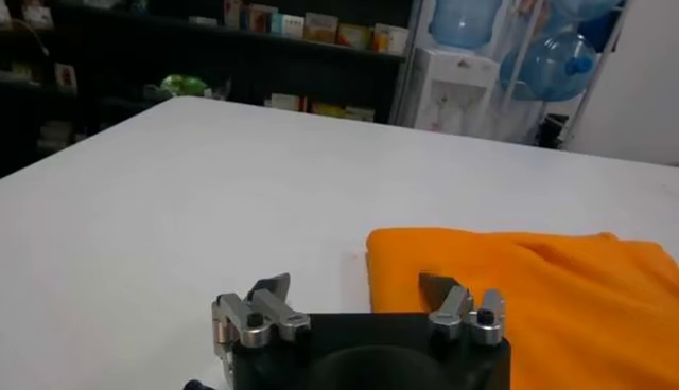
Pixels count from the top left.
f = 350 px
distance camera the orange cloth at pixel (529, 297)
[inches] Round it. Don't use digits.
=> Ten inches
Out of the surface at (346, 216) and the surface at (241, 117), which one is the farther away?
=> The surface at (241, 117)
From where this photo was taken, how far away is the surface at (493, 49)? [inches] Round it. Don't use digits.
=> Sixty-seven inches
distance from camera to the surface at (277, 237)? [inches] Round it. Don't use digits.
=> Twelve inches
